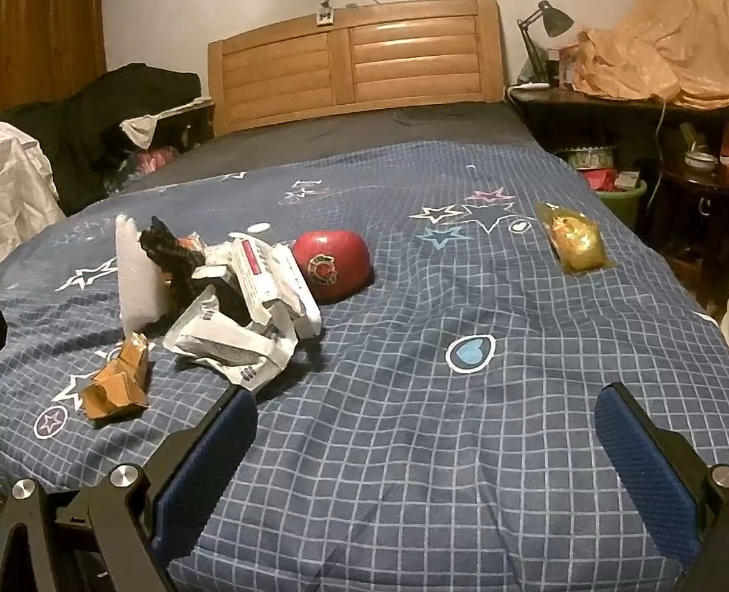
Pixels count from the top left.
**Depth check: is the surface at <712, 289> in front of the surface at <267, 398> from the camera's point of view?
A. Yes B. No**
B.

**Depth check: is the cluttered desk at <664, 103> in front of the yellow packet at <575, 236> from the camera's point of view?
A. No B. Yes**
A.

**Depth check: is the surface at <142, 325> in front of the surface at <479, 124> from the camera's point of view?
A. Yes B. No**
A.

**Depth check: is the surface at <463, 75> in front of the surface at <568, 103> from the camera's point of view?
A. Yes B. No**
B.

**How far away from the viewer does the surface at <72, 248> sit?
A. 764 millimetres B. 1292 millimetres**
A.

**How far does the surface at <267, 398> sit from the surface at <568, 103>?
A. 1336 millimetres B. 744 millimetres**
A.

